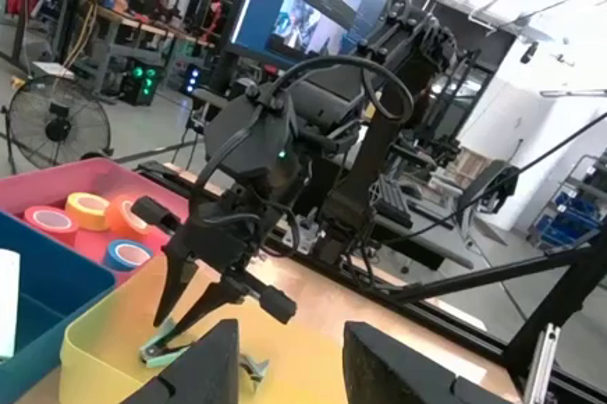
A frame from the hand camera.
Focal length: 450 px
### To slip past the yellow roll located at <85, 206> without contact, should the gripper travel along the right or left part of the frame?
(A) right (B) left
A

### Suppose the yellow roll located at <85, 206> gets bumped leftward in the photo. Does that move it toward the centre?
(A) no (B) yes
A

